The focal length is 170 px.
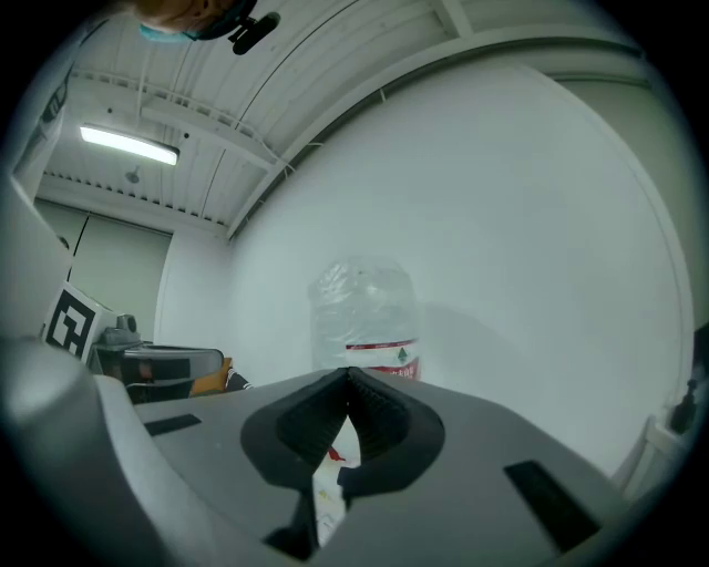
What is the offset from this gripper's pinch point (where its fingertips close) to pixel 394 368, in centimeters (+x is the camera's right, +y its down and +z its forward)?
(8.4, 10.0, 18.0)

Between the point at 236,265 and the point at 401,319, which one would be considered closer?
the point at 401,319

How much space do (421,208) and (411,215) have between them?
0.142 feet

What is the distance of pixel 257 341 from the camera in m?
1.195

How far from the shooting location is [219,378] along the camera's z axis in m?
1.366

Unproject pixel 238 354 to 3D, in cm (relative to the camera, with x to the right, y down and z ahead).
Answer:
(-119.1, 72.4, 146.8)

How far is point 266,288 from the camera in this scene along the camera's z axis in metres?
1.234

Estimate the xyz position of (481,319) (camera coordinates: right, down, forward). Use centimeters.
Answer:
(34.4, 9.2, 38.1)

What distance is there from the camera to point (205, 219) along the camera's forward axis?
2.181 metres

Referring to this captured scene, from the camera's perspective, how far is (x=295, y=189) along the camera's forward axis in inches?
50.70

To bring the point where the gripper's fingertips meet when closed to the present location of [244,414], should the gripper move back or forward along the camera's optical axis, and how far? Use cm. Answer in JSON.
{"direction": "back", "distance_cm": 6.2}

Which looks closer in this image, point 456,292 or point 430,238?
point 456,292

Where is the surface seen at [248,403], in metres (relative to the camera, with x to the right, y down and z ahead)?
(-0.042, 0.048, 0.053)

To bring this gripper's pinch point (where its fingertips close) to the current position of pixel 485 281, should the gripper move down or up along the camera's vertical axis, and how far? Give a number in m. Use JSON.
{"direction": "up", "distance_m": 0.063}

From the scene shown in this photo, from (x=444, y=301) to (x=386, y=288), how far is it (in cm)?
23.9

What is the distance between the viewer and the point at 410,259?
1.794 feet

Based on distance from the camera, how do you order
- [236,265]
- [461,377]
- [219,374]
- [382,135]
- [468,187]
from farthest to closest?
1. [236,265]
2. [219,374]
3. [382,135]
4. [468,187]
5. [461,377]

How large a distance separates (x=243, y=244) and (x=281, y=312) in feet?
5.434

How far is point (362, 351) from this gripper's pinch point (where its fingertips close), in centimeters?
19.7

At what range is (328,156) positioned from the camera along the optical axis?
106.8 cm

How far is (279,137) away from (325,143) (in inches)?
19.26

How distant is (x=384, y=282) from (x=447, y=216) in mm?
362

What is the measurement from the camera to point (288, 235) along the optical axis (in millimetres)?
1160

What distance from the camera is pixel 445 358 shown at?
41.9cm

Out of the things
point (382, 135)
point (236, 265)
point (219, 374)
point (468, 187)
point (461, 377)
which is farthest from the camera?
point (236, 265)

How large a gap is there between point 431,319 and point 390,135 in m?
0.945

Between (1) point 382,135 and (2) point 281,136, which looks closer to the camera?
(1) point 382,135
